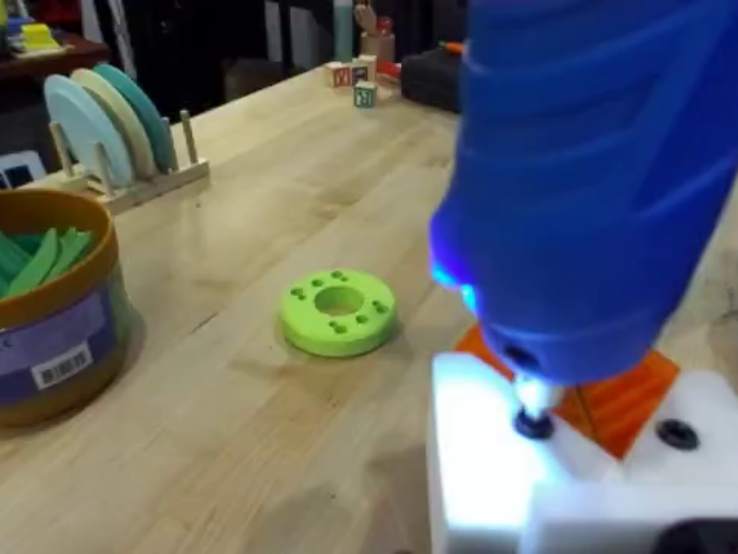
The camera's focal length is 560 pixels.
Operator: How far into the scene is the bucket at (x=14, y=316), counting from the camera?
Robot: 30.4cm, roughly.
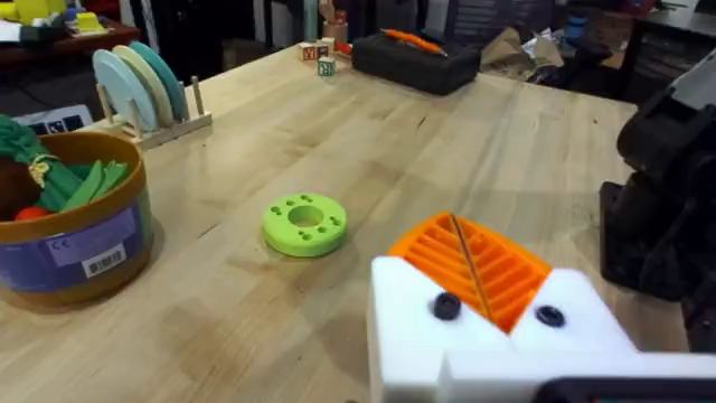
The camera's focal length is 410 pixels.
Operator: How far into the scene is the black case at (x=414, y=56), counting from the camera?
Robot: 79.0cm, roughly.
